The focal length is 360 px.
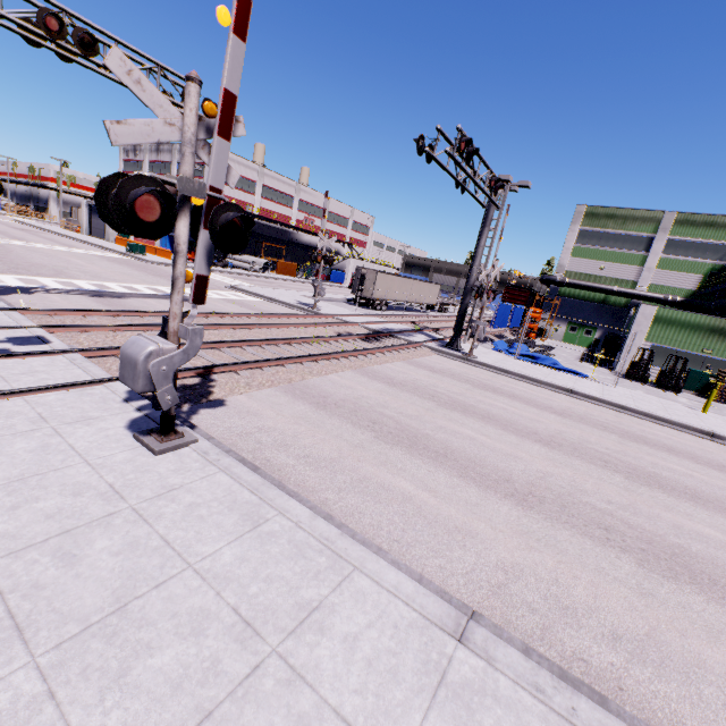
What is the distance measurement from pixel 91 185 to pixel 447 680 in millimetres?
105357

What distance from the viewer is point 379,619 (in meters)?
3.62

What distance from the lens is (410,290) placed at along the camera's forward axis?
41594mm

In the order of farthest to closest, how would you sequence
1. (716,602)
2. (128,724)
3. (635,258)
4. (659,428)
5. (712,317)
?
(635,258) → (712,317) → (659,428) → (716,602) → (128,724)

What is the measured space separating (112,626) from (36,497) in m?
2.16

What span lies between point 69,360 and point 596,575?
35.8 ft

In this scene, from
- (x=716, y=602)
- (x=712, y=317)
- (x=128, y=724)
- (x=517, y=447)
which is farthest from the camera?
(x=712, y=317)

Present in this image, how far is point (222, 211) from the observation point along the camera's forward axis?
5.23 metres

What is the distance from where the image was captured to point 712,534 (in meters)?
7.09

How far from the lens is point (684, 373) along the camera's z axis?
22.6 meters

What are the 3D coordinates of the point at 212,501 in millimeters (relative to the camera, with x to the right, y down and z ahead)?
(-1967, 1818, 4750)

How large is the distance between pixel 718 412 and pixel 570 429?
14527 millimetres

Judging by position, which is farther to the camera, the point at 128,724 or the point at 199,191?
the point at 199,191

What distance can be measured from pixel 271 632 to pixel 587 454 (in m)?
9.55

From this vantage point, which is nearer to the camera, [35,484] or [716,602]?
[35,484]

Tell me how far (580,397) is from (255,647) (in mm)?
16848

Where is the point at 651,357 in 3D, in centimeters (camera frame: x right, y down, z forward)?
(1850, -33, 2327)

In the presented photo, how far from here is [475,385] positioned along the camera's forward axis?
48.6 ft

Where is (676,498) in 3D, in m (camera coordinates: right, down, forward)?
(7.20, 3.11, 8.33)

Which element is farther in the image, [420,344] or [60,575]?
[420,344]

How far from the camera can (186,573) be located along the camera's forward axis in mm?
3678

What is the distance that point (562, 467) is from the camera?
8680mm

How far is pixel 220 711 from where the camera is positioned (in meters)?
2.66
